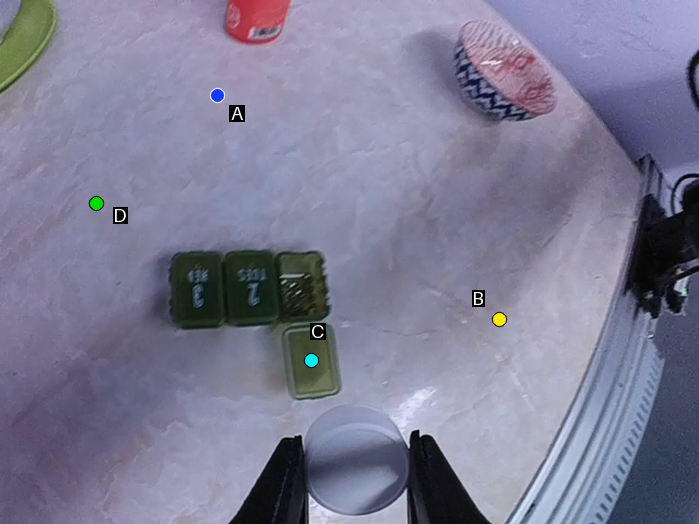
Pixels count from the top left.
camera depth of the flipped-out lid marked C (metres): 0.207
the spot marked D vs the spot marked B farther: spot marked B
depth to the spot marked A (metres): 0.260
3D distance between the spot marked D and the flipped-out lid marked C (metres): 0.167
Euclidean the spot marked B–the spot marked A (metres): 0.275
